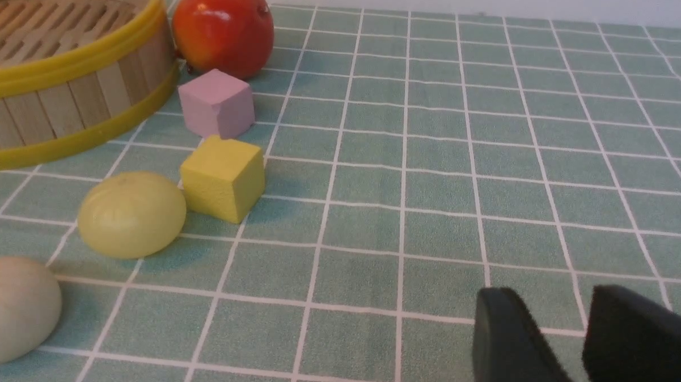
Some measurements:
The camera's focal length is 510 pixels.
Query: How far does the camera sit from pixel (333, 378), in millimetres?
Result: I'd say 239 mm.
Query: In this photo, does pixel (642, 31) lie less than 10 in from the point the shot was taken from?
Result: no
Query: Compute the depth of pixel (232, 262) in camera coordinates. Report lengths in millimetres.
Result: Its depth is about 288 mm.
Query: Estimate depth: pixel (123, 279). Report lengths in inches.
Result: 10.9 in or so.
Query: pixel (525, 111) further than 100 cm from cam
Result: no
